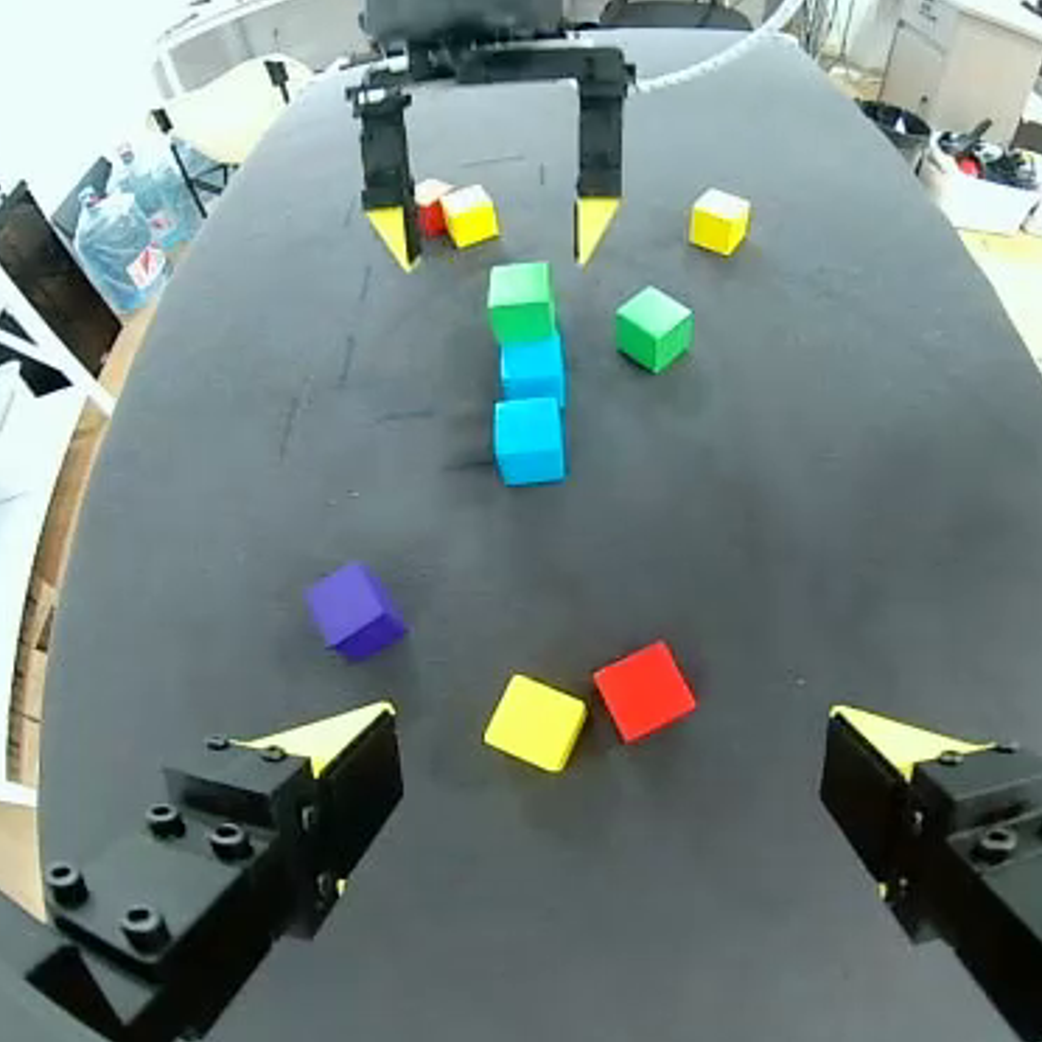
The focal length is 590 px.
Someone told to hand over the right one of the small red cube at 648,696 and the purple cube at 354,614, as seen in this photo, gives the small red cube at 648,696. Was that wrong?
Answer: no
If this photo were rotated a quarter turn clockwise, would the purple cube at 354,614 end up below or above the small red cube at 648,696?
Answer: above
Which is nearer to bumping into the bottom border of the picture: the blue cube at 530,424 or the purple cube at 354,614?
Answer: the purple cube
